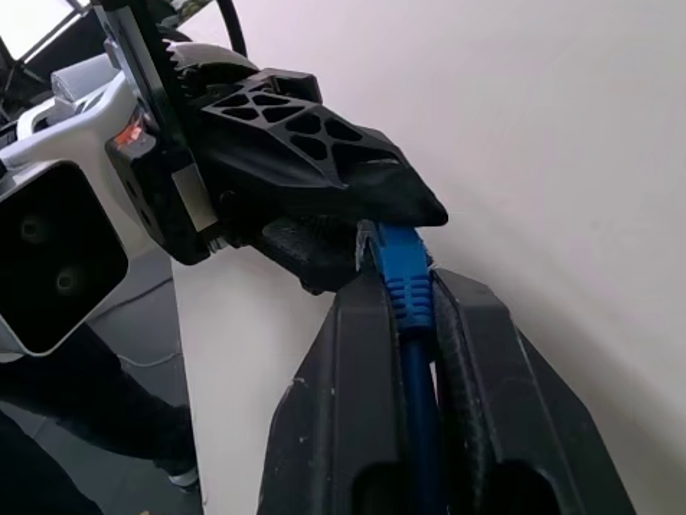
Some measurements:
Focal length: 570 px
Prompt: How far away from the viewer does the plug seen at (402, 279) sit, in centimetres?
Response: 9.1 cm

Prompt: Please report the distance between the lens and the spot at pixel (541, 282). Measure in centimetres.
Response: 20.2 cm

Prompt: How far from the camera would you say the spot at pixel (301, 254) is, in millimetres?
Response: 146 mm

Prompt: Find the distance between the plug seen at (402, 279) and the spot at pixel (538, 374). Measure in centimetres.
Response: 2.9 cm

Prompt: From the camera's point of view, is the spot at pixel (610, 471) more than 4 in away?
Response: No

